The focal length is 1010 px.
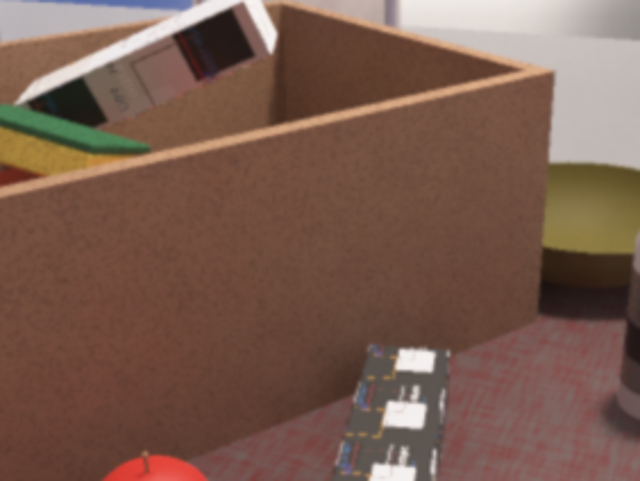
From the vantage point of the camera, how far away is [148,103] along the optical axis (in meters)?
0.67

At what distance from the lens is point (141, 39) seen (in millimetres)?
667

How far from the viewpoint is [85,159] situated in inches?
22.75

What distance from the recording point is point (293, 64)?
823 mm

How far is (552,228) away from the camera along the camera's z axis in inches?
31.27

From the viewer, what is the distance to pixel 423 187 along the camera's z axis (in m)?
0.57

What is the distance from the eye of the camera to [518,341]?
64.6cm

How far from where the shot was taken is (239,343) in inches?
20.96

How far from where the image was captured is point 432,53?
673 mm
